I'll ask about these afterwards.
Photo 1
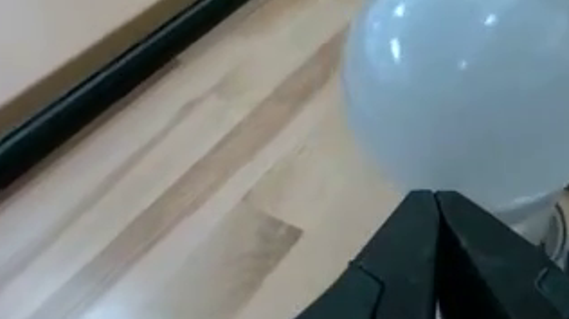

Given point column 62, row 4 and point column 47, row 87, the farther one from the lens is point column 62, row 4.
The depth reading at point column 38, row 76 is 45.8 centimetres.
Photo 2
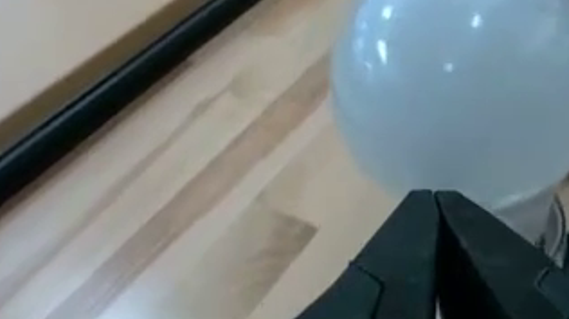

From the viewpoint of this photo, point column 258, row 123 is 35.2 centimetres away.
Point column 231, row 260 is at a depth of 28.3 centimetres.
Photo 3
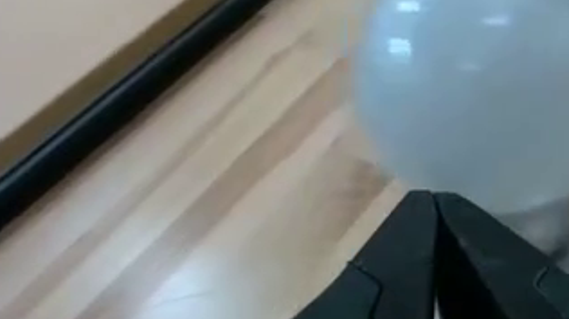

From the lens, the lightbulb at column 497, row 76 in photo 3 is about 10.1 centimetres away.
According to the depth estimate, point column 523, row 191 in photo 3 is 10.8 centimetres from the camera.
